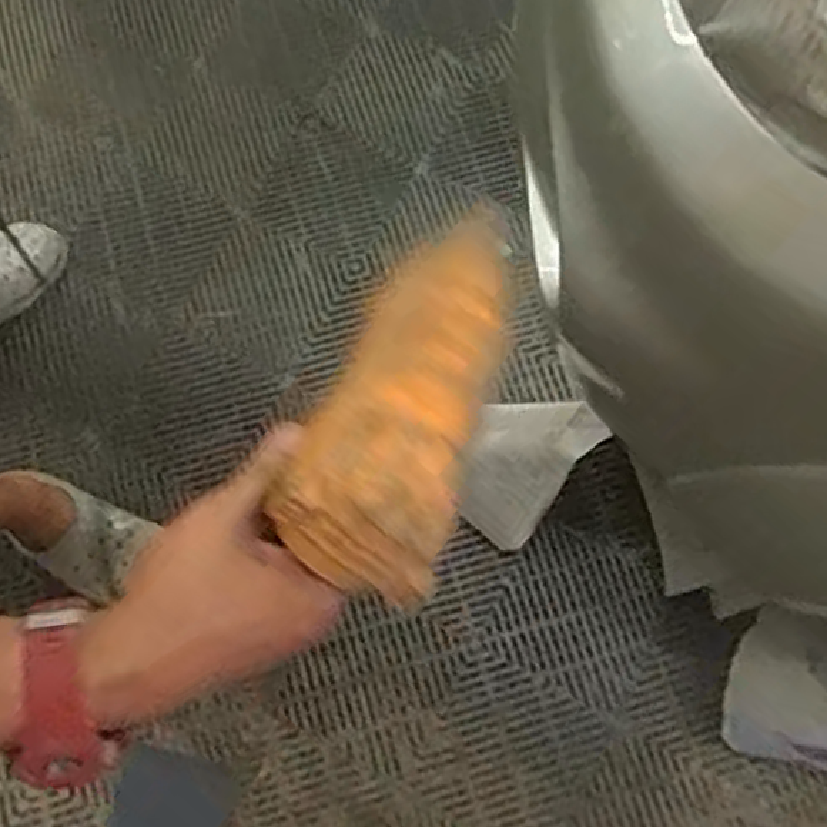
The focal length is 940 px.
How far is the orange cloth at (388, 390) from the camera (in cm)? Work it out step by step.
Edges: (480, 208), (337, 589)
Real size ≈ 18.2 cm
Apparent size = sqrt((480 - 337)^2 + (589 - 208)^2) = 407 px
Depth = focal length * real size / apparent size = 940 * 18.2 / 407 = 42.0 cm
